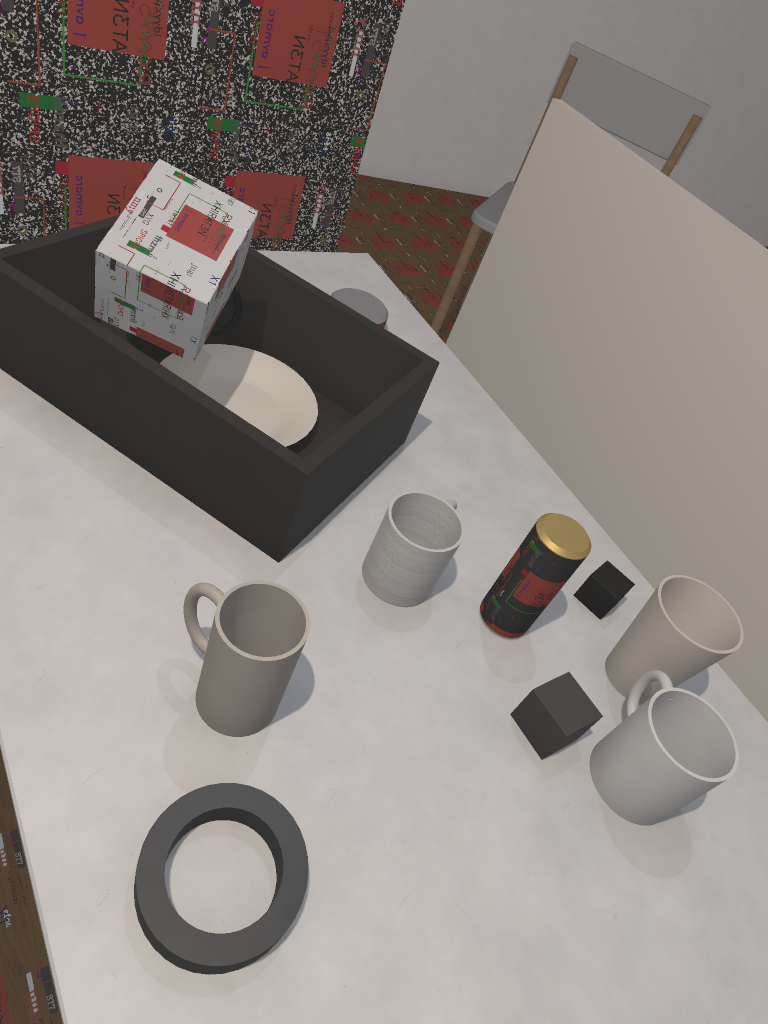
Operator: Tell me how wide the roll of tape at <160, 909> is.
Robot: 108 millimetres.
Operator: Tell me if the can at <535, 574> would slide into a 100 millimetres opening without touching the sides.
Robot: Yep.
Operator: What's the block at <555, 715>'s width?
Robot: 64 millimetres.
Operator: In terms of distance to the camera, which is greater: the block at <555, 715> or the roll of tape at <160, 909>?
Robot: The block.
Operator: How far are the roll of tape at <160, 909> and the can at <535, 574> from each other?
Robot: 383 millimetres.
